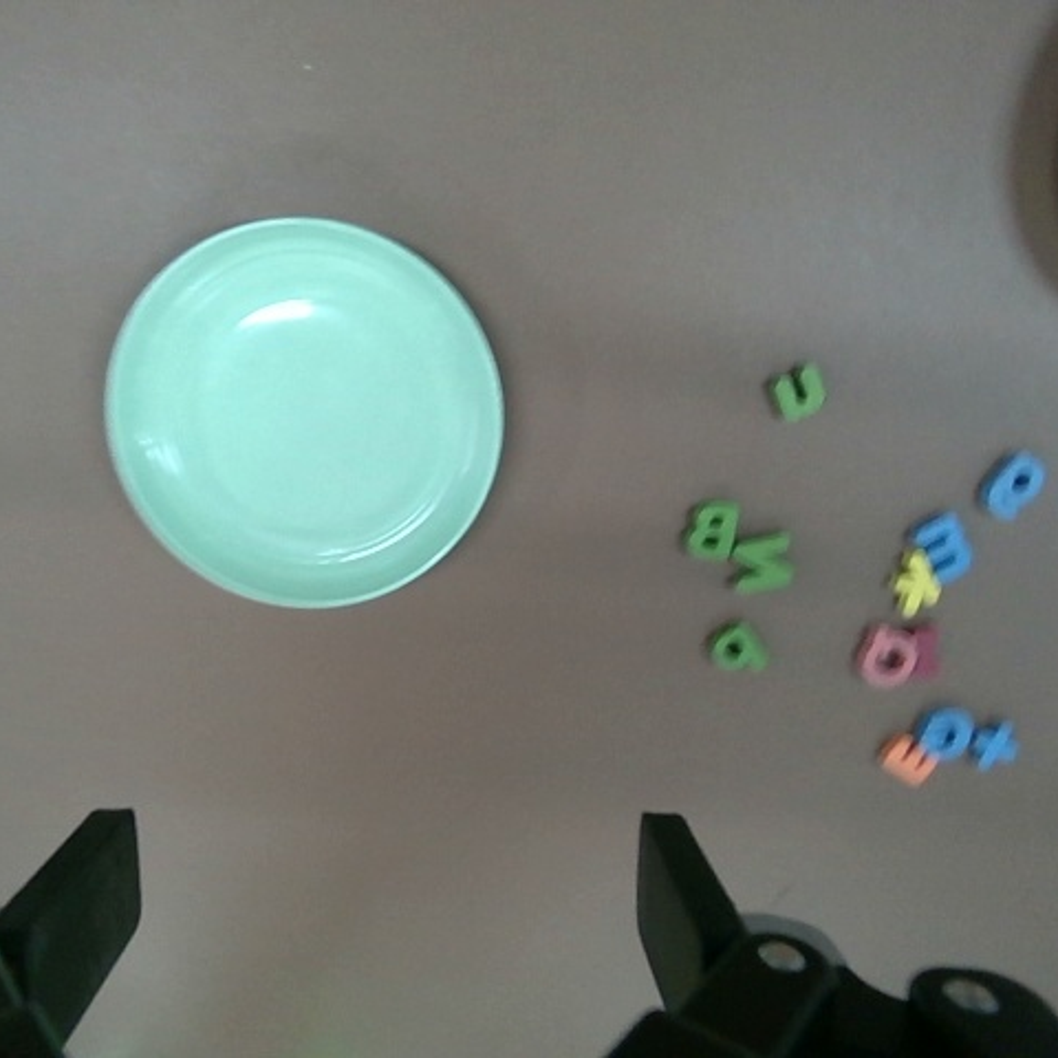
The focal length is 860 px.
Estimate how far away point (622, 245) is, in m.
0.436
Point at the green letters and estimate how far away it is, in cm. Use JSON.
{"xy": [741, 554], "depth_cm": 48.2}
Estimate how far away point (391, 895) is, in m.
0.562
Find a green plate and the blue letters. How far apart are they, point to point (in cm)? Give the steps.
Green plate: pixel (305, 406), depth: about 45.3 cm
Blue letters: pixel (948, 552), depth: about 48.7 cm
Difference across the image: about 37.2 cm
Depth difference = 48.7 - 45.3 = 3.4 cm
Distance = sqrt(difference across the image^2 + depth difference^2) = sqrt(37.2^2 + 3.4^2) = 37.4 cm
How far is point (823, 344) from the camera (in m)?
0.454
